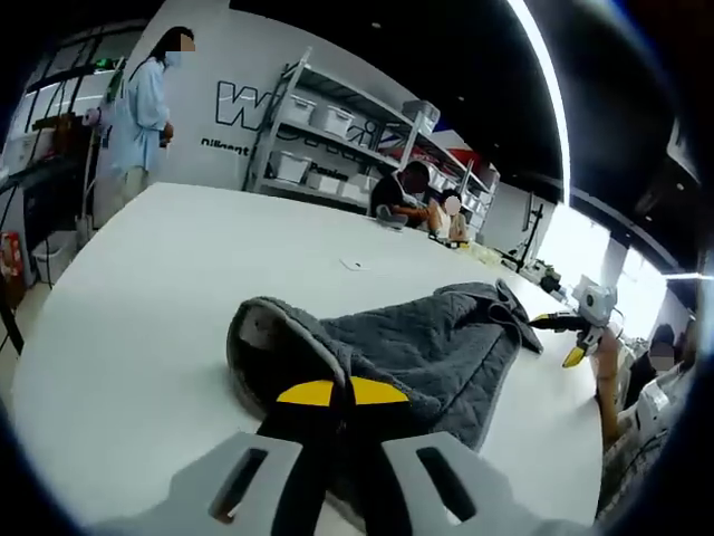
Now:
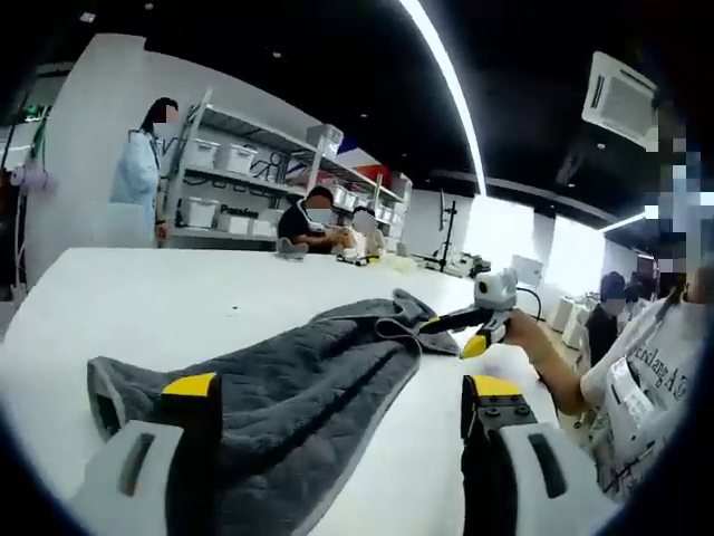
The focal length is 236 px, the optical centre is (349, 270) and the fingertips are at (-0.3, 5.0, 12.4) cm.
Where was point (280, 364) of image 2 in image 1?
[428, 327]
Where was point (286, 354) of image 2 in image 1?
[432, 317]
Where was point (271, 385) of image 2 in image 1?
[422, 346]
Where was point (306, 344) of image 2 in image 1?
[448, 312]
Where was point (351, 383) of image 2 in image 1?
[480, 355]
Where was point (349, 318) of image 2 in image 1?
[473, 296]
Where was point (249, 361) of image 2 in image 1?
[402, 319]
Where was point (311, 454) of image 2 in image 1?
[459, 413]
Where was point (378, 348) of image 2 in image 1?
[493, 330]
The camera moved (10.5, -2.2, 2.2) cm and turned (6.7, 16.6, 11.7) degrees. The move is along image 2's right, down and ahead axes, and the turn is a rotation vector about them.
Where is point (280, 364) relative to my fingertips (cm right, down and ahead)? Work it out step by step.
Match in image 1: (428, 327)
Lens distortion: too large to triangulate
Depth by eye: about 23.5 cm
Right of the camera: about -7.5 cm
Down from the camera: about 10.2 cm
From the fingertips = (right, down, depth) - fingertips = (-7.5, 10.2, 23.5) - (-0.3, 5.0, 12.4) = (-7.2, 5.2, 11.1) cm
Between the fingers? no
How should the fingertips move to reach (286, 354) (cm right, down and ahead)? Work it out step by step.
Match in image 1: (432, 317)
Lens distortion: too large to triangulate
Depth by eye: about 25.0 cm
Right of the camera: about -7.2 cm
Down from the camera: about 9.5 cm
From the fingertips = (right, down, depth) - fingertips = (-7.2, 9.5, 25.0) - (-0.3, 5.0, 12.4) = (-6.9, 4.5, 12.6) cm
Between the fingers? no
